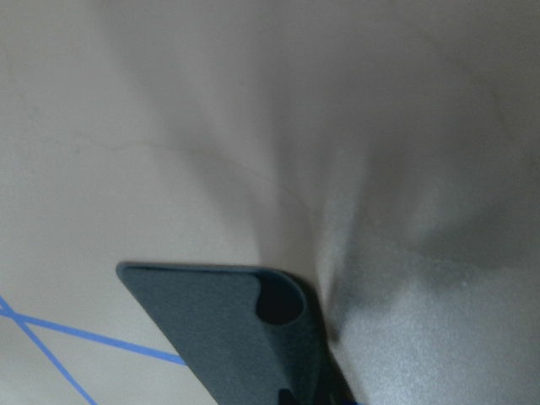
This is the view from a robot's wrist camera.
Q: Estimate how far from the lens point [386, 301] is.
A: 0.13m
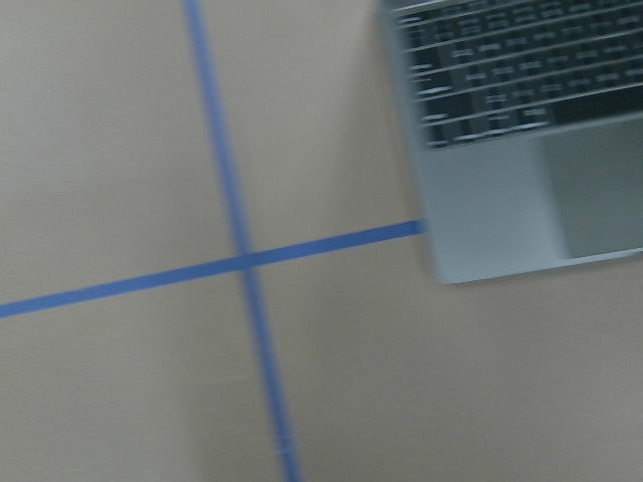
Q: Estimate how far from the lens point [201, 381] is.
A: 0.35m
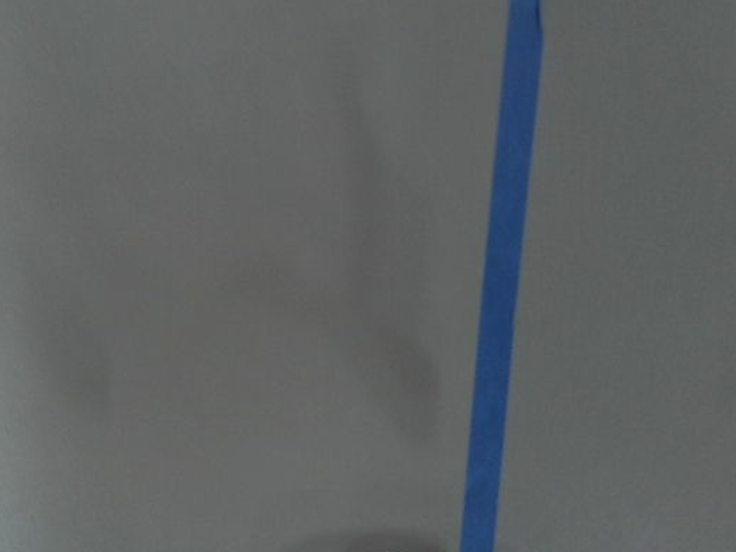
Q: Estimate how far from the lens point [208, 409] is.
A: 0.19m
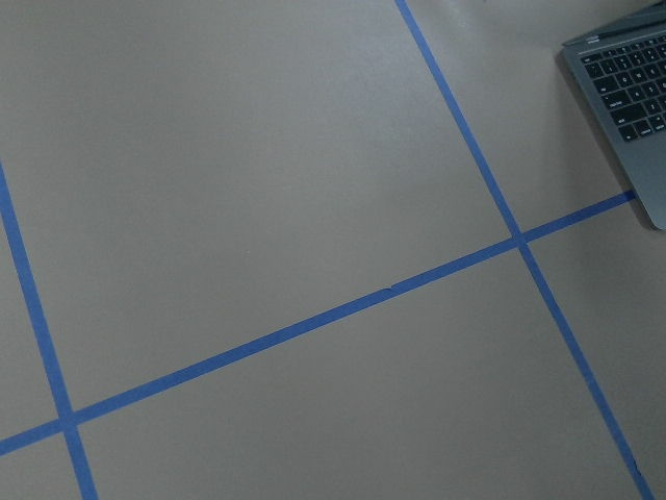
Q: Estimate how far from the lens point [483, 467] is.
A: 0.39m
